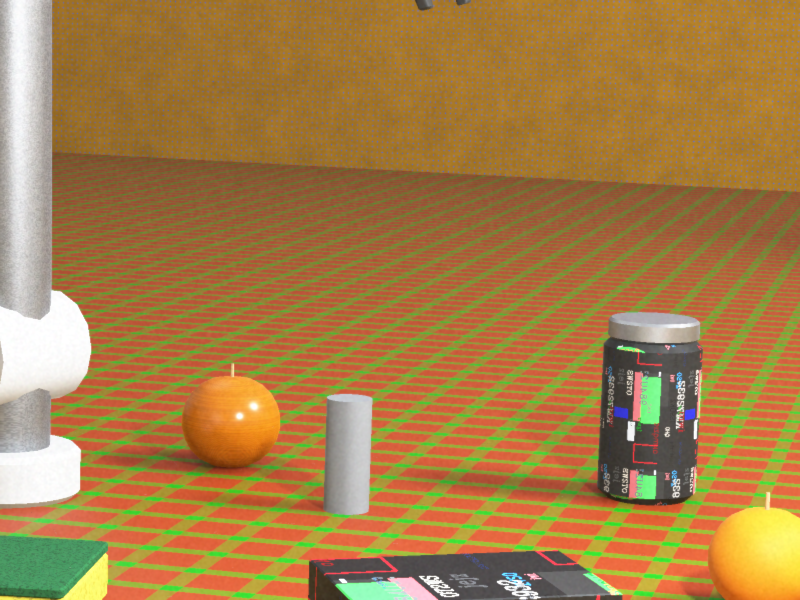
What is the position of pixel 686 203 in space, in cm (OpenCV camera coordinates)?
(50.5, -17.0, 415.5)

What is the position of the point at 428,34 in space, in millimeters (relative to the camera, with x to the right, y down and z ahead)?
(56, -521, 4620)

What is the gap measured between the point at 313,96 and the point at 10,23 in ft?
10.203

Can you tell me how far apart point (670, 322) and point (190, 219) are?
1.970 m

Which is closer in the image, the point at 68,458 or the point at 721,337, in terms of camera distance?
the point at 68,458

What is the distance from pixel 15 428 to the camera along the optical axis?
1.624 metres

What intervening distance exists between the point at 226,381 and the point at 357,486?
0.177 m

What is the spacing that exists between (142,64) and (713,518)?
3256 mm

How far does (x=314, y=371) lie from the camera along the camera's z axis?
222.4cm

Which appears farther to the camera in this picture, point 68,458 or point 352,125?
point 352,125

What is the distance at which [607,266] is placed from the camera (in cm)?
315.8

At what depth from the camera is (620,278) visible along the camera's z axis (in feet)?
9.944

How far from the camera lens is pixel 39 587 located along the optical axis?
128.2 cm

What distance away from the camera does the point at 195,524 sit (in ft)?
5.198

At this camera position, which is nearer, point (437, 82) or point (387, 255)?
point (387, 255)

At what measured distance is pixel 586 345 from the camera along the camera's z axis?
2447 mm

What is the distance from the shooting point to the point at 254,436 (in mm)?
1744
